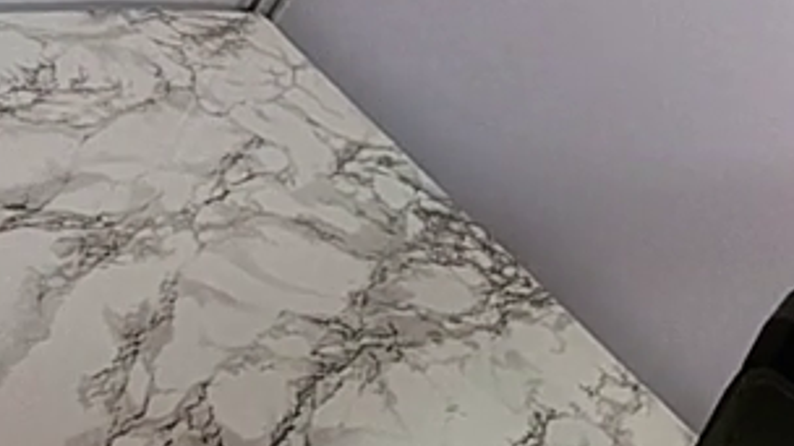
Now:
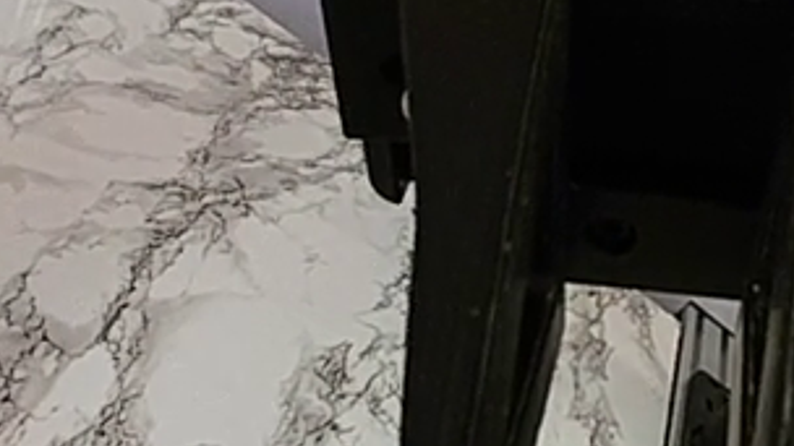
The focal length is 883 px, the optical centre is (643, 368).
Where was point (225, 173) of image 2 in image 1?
[381, 318]
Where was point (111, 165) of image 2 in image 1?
[282, 295]
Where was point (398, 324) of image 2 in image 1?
out of view
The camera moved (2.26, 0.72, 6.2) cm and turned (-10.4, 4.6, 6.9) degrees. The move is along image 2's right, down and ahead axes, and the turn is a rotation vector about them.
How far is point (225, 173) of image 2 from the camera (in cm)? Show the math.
Match in image 1: (381, 318)
Lens distortion: too large to triangulate
Depth ≈ 49.5 cm
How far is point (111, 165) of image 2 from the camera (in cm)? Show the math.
Match in image 1: (282, 295)
Lens distortion: too large to triangulate
Depth ≈ 42.6 cm
